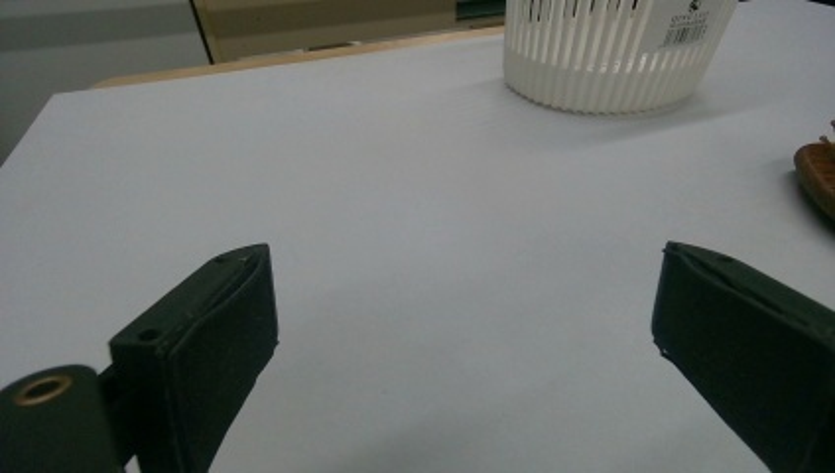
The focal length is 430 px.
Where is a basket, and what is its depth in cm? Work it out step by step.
Position in the image: (613, 52)
Edge pixels: (505, 57), (711, 57)
Size in the image = 711 − 505 = 206 px
Real size ≈ 13.7 cm
Distance = focal length × real size / size in the image = 430 × 13.7 / 206 = 28.6 cm
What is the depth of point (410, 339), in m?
0.158
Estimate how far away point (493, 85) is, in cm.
33.8
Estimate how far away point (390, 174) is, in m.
0.243
